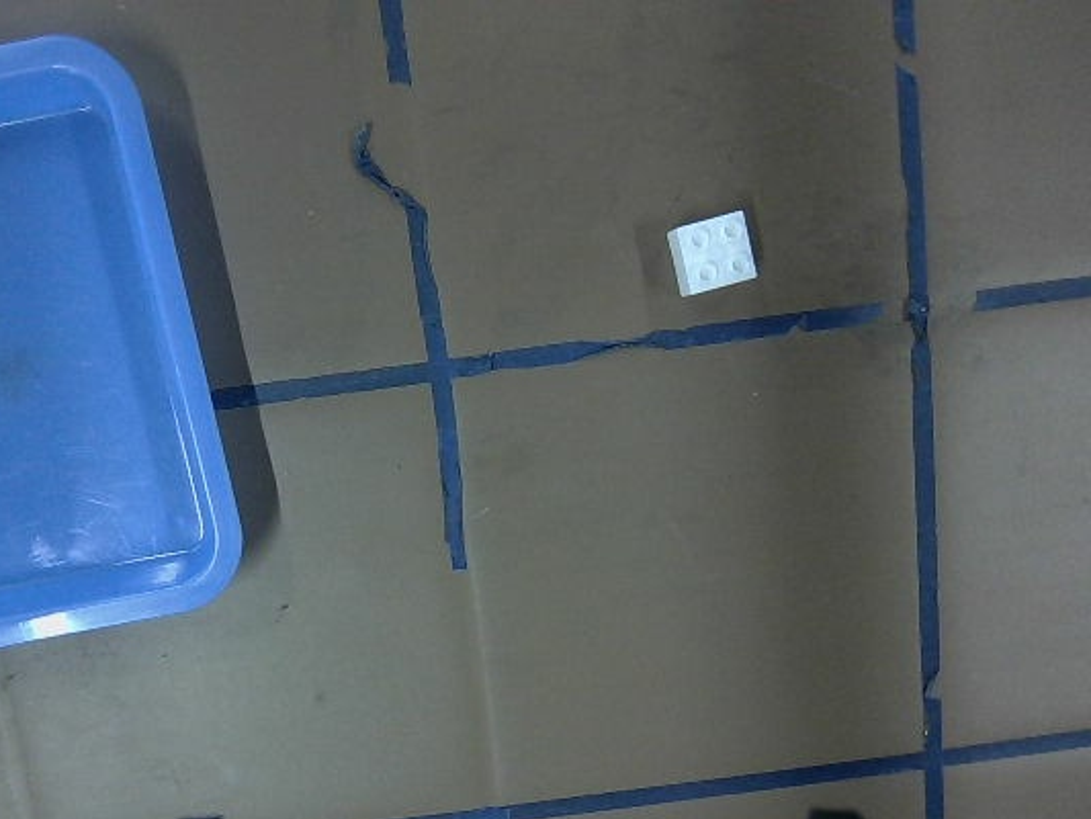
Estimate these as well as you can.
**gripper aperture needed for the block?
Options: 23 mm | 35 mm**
35 mm

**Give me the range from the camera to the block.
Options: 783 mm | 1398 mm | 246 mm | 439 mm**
439 mm

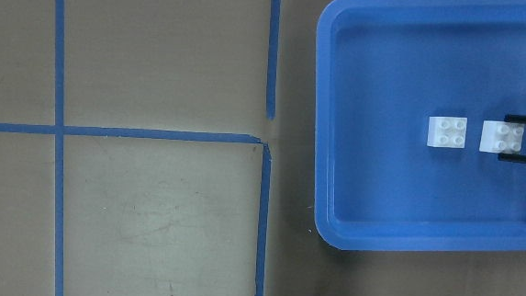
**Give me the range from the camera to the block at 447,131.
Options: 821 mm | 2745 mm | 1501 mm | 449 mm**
449 mm

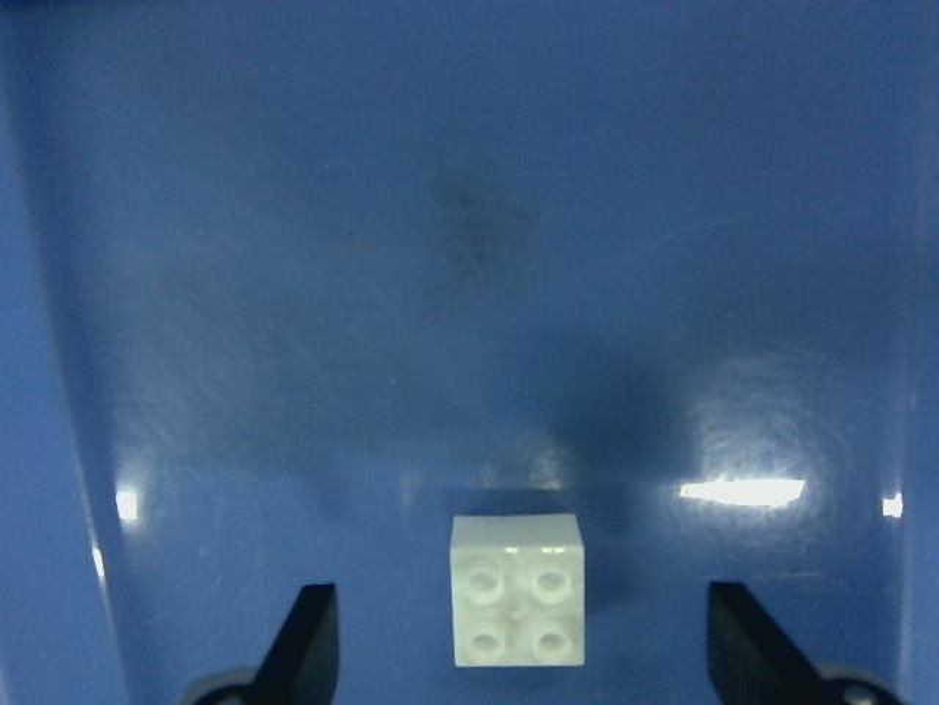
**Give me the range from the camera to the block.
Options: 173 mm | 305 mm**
173 mm

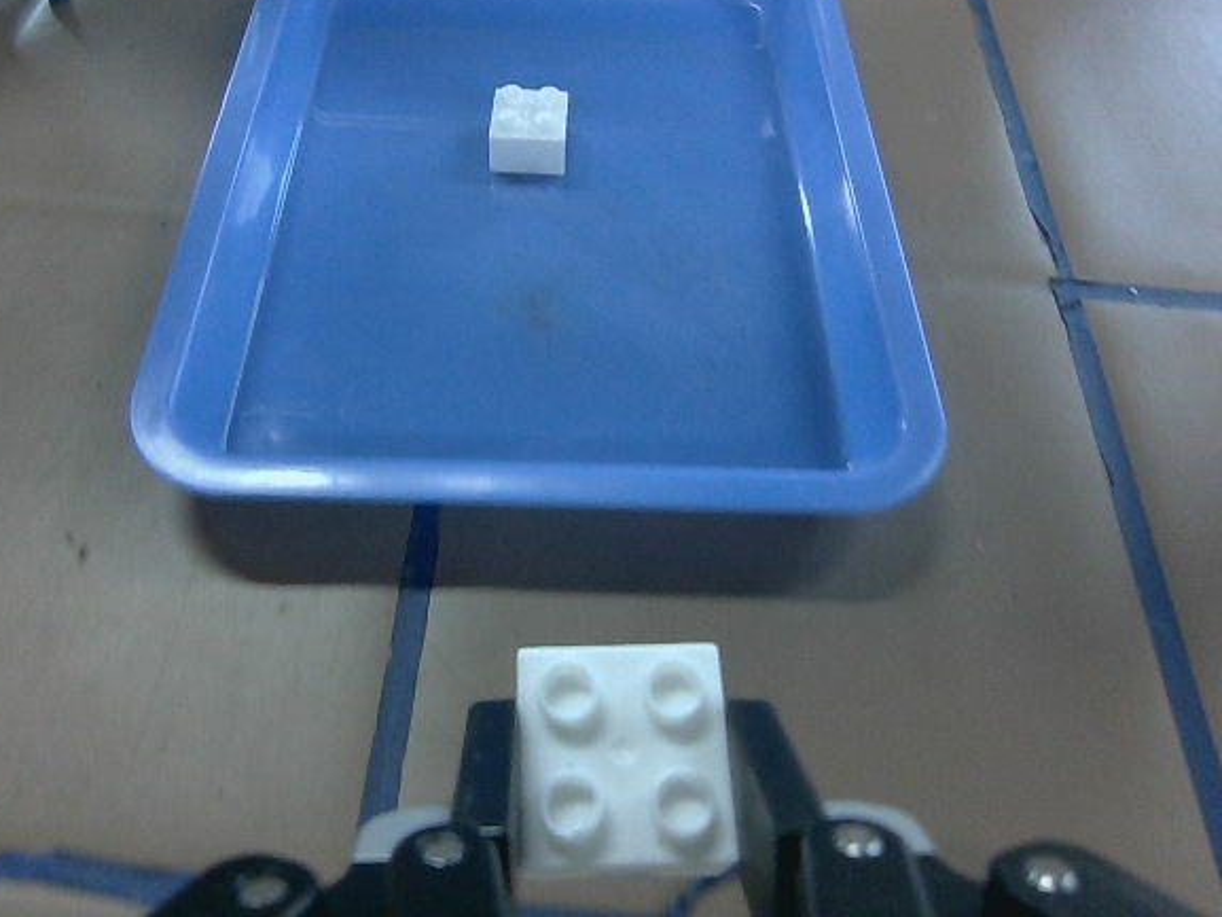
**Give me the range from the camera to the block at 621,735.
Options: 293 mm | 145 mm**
145 mm

